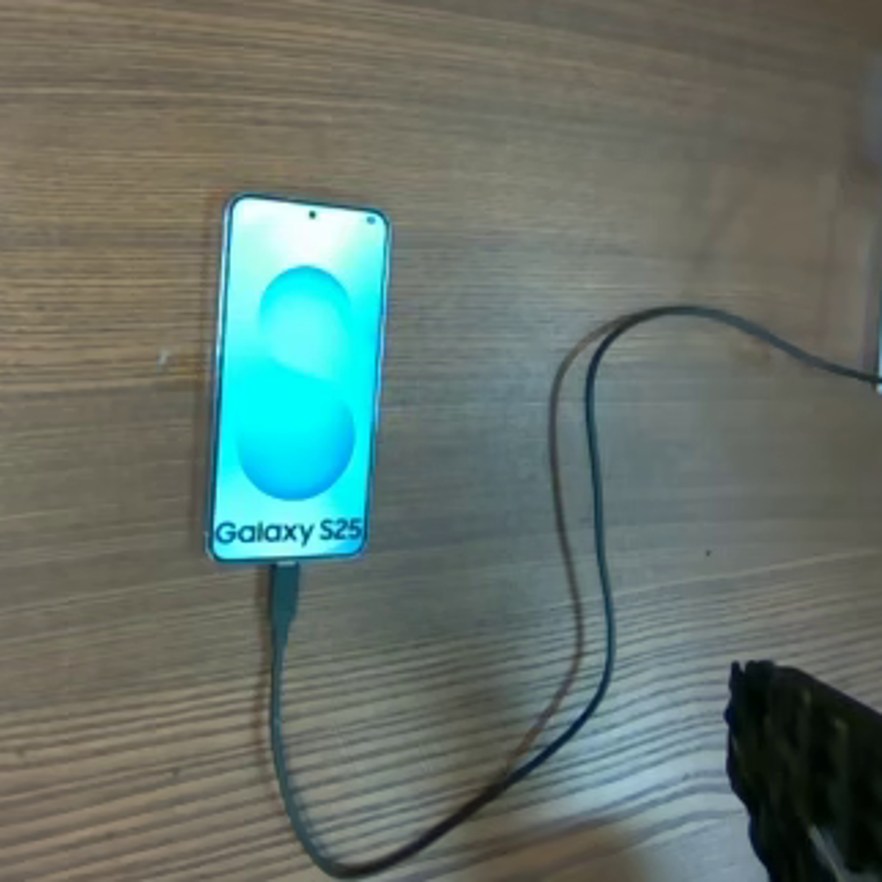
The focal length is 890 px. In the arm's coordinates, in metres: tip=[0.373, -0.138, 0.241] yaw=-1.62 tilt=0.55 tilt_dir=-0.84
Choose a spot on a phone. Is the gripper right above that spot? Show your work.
Phone: at (305, 250)
Going straight down, the gripper lands at: (52, 430)
Error right in the picture ≈ 0.097 m
Error up in the picture ≈ 0.070 m
Picture right, in the arm's axes = (cos(yaw), sin(yaw)) = (cos(-1.62), sin(-1.62)) = (-0.049, -0.999)
Picture up, in the arm's axes = (-sin(yaw), cos(yaw)) = (0.999, -0.049)
Move = error right · picture right + error up · picture up = 0.097 · (-0.049, -0.999) + 0.070 · (0.999, -0.049) = (0.065, -0.100) m
Target = tip + move = (0.373, -0.138) + (0.065, -0.100) = (0.438, -0.238) m
Length of the move = √(0.065² + (-0.100)²) = 0.119 m
Lined up (within 0.02 m)? 0.119 ≥ 0.02, so no
